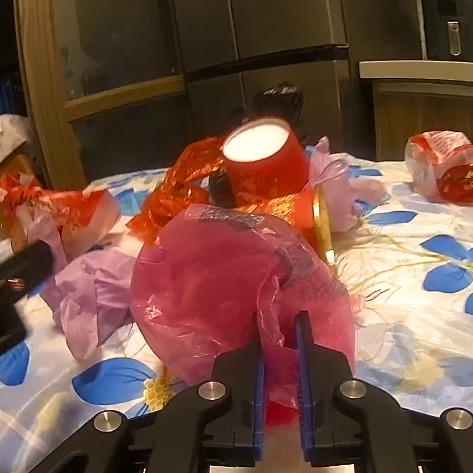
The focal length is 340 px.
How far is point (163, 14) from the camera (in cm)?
114.6
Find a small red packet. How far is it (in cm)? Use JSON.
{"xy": [452, 169], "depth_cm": 32.1}
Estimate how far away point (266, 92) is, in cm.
25.0
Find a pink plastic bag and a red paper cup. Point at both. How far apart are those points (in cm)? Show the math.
Pink plastic bag: pixel (218, 267), depth ≈ 12.3 cm
Red paper cup: pixel (268, 164), depth ≈ 22.9 cm
Gap across the image ≈ 6.3 cm
Depth gap = 22.9 - 12.3 = 10.6 cm
Total distance = √(gap across the image² + depth gap²) = √(6.3² + 10.6²) = 12.3 cm
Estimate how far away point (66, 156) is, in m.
1.010
